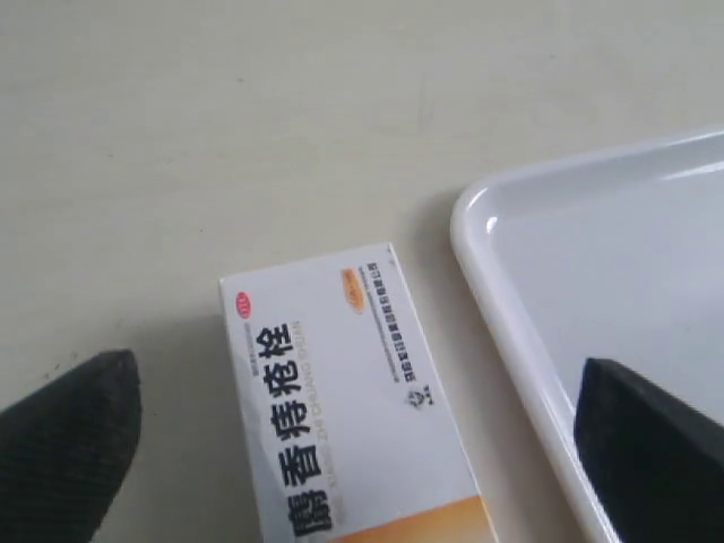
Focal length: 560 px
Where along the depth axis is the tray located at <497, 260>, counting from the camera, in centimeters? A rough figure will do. 23
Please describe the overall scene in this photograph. A white box printed with Chinese characters and an orange band lies on a pale, light-coloured surface. To its right is part of a white tray with a raised, rounded rim. Two dark, blurred shapes, probably the gripper's fingers, intrude at the lower left and lower right edges.
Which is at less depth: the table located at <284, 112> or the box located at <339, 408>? box
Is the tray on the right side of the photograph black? No, it is white.
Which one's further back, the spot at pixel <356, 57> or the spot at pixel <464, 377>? spot at pixel <356, 57>
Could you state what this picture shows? The picture shows a white and orange box with Chinese lettering resting on a pale surface beside a white tray, with two dark, blurred shapes at the lower edges.
